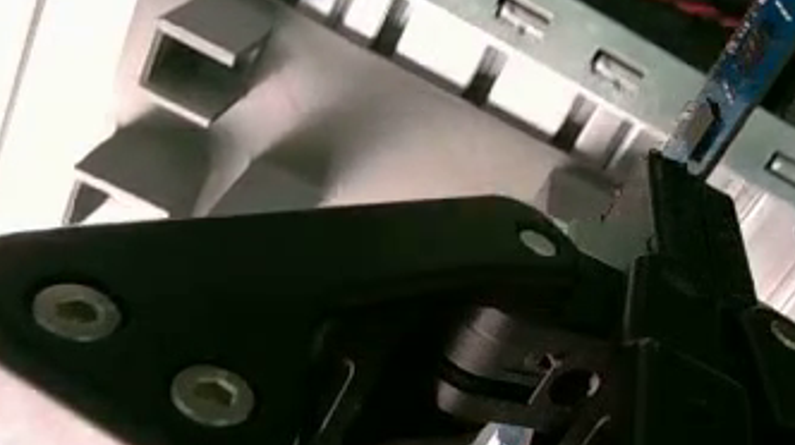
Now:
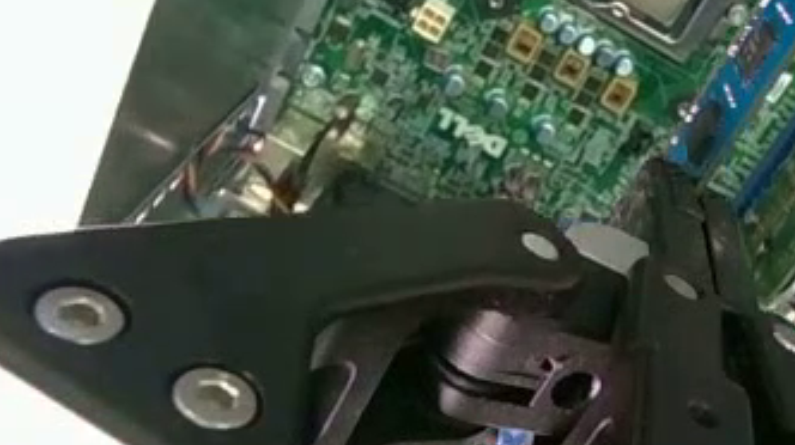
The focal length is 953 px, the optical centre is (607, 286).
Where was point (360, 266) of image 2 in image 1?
on the gripper
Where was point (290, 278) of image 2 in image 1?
on the gripper
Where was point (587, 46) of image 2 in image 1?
out of view
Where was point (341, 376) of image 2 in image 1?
on the gripper
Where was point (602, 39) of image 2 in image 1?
out of view
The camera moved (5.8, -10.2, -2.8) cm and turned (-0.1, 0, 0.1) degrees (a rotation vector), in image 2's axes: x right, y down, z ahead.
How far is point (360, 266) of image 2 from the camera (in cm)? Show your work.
Same point in image 1: it moves with the camera, so can't triangulate
Depth ≈ 9.8 cm
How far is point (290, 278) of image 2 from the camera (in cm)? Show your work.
Same point in image 1: it moves with the camera, so can't triangulate
Depth ≈ 9.0 cm
